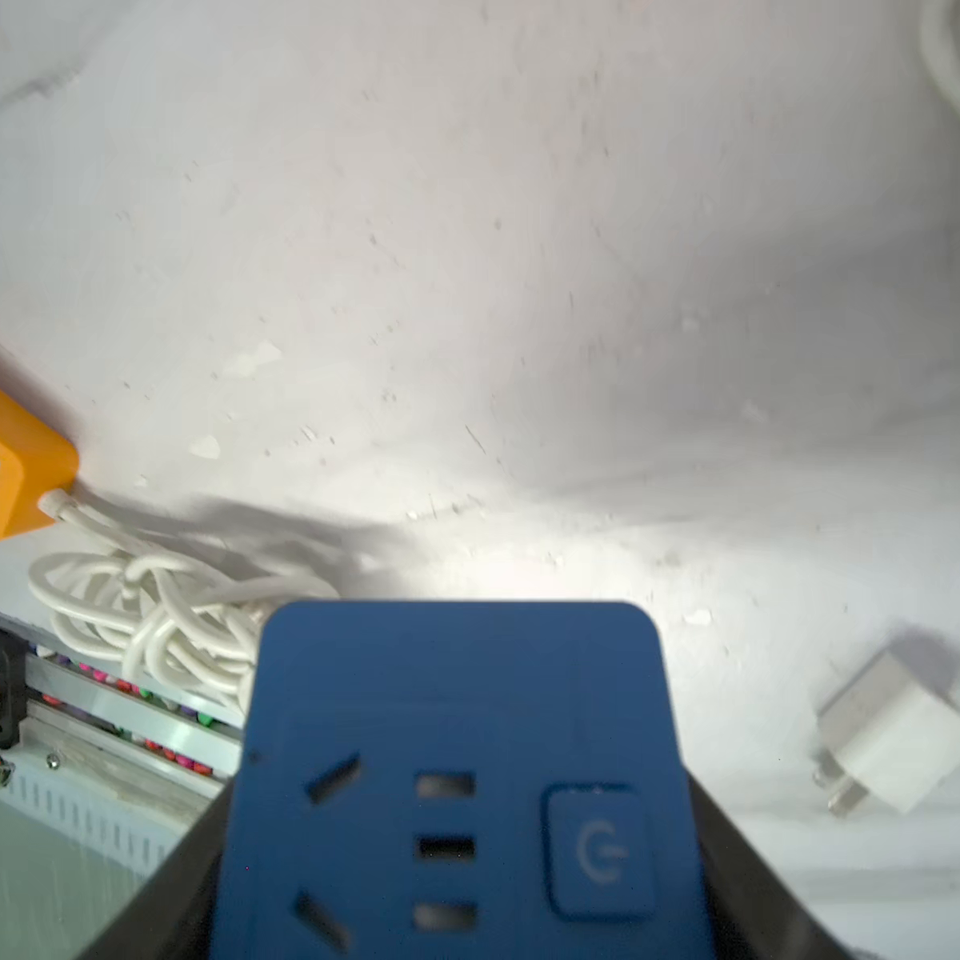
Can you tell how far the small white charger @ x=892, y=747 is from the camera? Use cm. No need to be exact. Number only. 17
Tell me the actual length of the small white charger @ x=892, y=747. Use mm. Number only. 50
